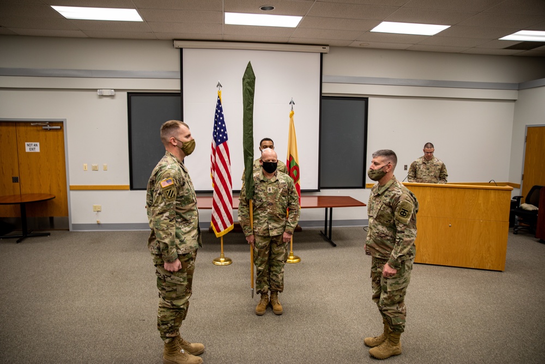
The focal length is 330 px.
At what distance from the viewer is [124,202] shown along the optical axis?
19.5ft

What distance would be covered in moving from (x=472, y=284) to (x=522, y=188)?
3.98 metres

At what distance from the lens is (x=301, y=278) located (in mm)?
3973

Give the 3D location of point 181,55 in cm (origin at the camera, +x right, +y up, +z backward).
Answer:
(-155, 216, -564)

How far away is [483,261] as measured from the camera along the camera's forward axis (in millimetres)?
4273

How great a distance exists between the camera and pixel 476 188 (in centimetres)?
418

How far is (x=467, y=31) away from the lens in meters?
5.17

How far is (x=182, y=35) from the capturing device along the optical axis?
17.8ft

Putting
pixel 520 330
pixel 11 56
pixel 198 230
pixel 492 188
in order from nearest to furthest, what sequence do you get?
1. pixel 198 230
2. pixel 520 330
3. pixel 492 188
4. pixel 11 56

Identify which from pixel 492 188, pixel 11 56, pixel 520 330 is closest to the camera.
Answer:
pixel 520 330

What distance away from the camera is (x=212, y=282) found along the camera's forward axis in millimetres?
3846

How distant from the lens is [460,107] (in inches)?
258

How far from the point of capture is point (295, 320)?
302 centimetres

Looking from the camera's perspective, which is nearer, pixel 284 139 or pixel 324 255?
pixel 324 255

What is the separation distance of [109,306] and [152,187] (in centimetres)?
182

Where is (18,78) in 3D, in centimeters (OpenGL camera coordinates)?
(-422, 171, -549)

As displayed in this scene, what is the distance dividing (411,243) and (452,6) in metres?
3.58

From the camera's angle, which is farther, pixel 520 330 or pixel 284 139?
pixel 284 139

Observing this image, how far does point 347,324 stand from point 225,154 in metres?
2.28

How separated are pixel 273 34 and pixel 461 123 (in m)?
4.14

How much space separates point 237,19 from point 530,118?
5.85 metres

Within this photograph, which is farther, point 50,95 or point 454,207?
point 50,95

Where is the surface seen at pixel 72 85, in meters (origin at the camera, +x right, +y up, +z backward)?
(-3.38, 1.63, -5.59)
